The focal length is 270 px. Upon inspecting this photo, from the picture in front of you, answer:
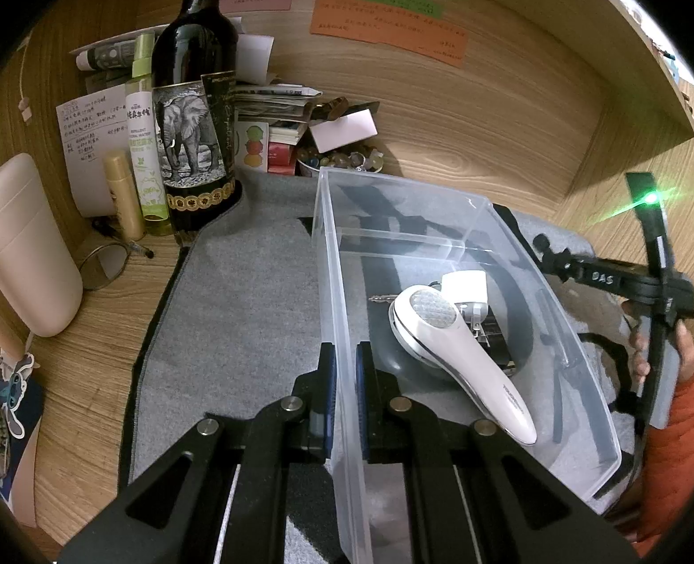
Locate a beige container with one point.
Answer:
(28,248)

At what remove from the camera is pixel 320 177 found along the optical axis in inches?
7.66

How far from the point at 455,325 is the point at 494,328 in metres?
0.06

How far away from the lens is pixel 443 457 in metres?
0.05

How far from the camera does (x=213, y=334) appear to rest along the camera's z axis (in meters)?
0.17

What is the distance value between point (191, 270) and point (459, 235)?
0.830ft

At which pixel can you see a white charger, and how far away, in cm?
(466, 286), 18.9 cm

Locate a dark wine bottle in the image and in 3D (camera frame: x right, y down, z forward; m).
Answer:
(193, 128), at (-0.112, -0.112, 0.153)

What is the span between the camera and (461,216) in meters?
0.24

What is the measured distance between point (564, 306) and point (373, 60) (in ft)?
1.32

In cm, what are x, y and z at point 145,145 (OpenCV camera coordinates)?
(-18.5, -12.5, 17.5)

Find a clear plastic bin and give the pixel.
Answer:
(335, 279)

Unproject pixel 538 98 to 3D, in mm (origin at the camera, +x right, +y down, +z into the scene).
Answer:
(310, -299, 282)

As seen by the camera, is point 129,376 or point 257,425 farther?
point 129,376

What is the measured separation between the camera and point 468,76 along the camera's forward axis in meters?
0.28

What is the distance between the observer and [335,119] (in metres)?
0.26

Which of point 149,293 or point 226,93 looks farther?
point 149,293

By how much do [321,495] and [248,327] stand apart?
12.2 cm

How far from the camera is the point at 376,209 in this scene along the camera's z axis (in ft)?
0.76

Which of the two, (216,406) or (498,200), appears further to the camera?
(498,200)

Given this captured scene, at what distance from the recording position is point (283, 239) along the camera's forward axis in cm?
24.6
